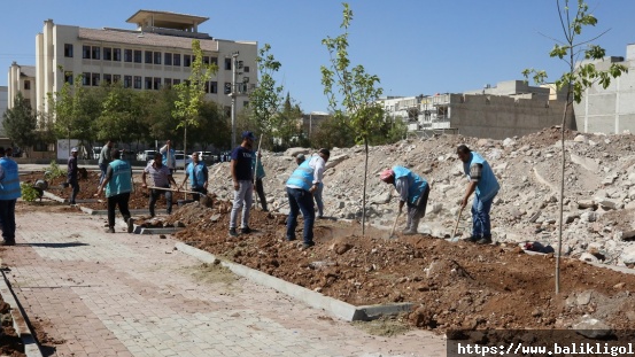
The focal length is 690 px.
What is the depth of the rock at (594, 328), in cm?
596.7
